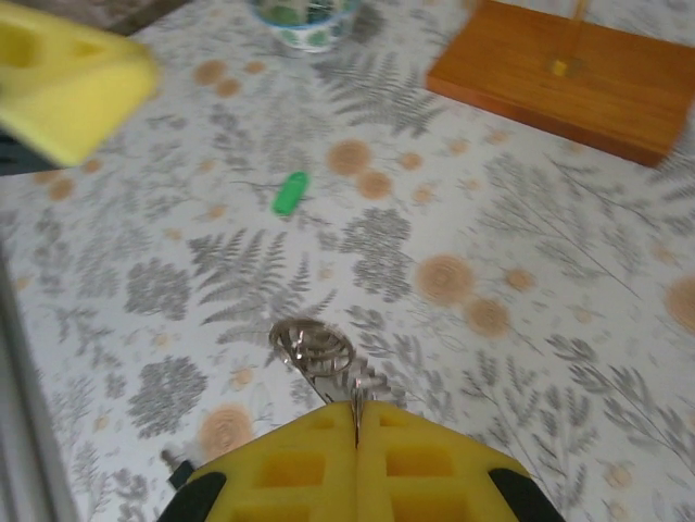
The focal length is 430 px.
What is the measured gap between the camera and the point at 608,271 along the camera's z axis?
0.303m

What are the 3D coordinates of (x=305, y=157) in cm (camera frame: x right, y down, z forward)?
(-4.2, -9.7, 39.8)

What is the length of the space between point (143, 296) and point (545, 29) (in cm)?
43.7

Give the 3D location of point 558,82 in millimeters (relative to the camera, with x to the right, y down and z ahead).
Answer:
(181, -155, 364)

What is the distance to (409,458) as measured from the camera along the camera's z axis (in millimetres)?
71

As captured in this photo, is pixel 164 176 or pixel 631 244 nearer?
pixel 631 244

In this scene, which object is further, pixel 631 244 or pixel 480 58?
pixel 480 58

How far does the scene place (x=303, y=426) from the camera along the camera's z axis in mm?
78

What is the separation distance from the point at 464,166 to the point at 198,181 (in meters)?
0.248

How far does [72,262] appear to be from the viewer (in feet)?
1.281

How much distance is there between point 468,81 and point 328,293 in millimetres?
231

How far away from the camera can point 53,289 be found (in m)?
0.380

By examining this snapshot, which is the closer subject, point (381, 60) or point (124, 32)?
point (381, 60)

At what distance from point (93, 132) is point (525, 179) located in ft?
1.044

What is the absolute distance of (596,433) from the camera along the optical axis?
0.261m

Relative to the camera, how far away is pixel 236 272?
356 millimetres

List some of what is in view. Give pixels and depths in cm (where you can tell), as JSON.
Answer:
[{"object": "green key", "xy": [289, 193], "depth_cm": 37.9}, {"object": "keyring", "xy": [312, 350]}]

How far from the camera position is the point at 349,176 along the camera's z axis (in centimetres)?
38.0
